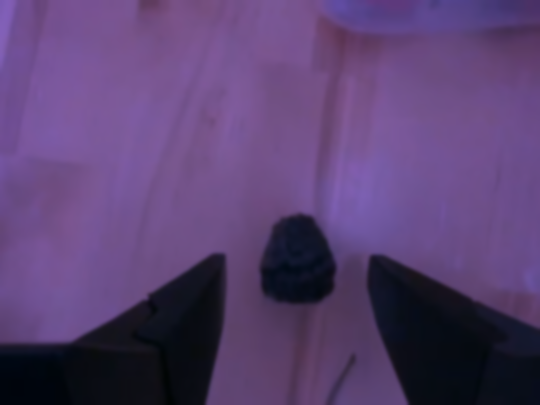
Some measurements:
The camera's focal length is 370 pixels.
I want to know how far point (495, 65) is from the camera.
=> about 12.9 cm
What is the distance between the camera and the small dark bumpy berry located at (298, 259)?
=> about 11.1 cm
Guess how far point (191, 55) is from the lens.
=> about 13.0 cm
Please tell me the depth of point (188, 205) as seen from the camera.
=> about 12.5 cm
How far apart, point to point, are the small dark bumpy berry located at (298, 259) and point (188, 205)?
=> about 4.3 cm
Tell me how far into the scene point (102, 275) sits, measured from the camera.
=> about 12.3 cm
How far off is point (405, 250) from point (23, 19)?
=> about 16.0 cm
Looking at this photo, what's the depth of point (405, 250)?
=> about 12.3 cm
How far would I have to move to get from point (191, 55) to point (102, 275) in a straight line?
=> about 8.3 cm
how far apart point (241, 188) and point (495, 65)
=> about 9.9 cm
